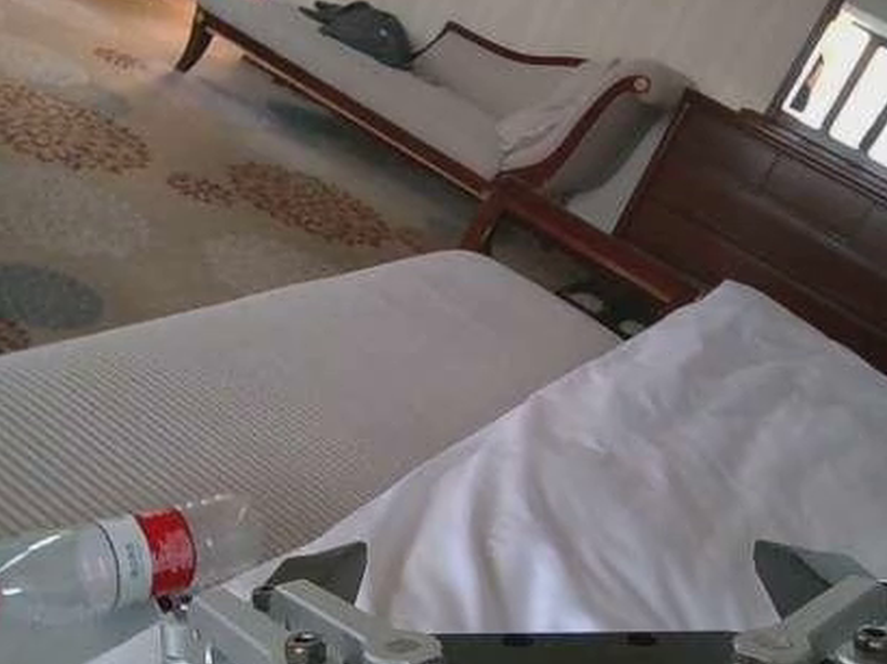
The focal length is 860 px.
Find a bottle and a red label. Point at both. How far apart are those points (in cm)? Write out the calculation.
Bottle: pixel (76, 574), depth ≈ 56.9 cm
Red label: pixel (163, 526), depth ≈ 61.2 cm
Offset across the image ≈ 4.7 cm
Depth offset = 61.2 - 56.9 = 4.3 cm
Distance = √(offset across the image² + depth offset²) = √(4.7² + 4.3²) = 6.4 cm
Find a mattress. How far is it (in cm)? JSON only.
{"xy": [299, 396], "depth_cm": 97.3}
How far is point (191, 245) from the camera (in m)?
2.203
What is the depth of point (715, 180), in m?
3.097
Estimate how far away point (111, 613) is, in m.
0.585
